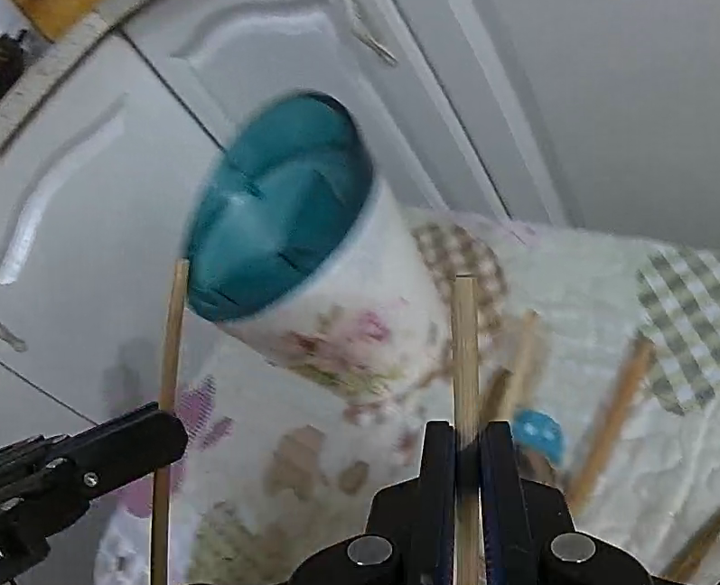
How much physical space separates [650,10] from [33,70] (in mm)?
704

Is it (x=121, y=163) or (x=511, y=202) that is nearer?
(x=511, y=202)

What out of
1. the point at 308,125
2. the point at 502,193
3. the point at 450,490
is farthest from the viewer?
the point at 502,193

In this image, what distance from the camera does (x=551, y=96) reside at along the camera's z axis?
0.474 meters

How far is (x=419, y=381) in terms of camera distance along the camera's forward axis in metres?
0.314

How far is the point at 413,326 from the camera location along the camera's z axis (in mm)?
289

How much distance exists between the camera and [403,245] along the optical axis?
0.274 m

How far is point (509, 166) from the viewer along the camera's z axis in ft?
1.929

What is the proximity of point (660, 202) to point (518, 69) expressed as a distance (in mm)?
205

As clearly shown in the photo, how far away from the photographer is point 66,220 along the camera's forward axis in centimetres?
69.5

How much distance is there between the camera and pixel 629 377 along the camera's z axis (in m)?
0.243

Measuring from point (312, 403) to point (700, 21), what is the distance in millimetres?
395

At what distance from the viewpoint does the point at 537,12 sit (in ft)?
1.323

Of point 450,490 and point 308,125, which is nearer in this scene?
point 450,490

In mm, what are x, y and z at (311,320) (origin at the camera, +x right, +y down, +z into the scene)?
(-22, 13, 249)

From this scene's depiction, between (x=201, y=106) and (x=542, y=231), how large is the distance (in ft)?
2.062

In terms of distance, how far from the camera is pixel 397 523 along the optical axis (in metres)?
0.089

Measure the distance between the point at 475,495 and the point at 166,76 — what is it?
80.5cm

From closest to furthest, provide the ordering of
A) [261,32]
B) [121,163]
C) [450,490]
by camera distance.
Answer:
[450,490], [261,32], [121,163]

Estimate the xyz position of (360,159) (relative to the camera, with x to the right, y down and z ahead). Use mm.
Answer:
(-1, -60, 247)

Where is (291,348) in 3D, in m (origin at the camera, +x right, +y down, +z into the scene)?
(-0.033, 0.026, 0.263)

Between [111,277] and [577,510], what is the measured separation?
0.719m

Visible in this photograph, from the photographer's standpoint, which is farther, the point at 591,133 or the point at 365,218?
the point at 591,133
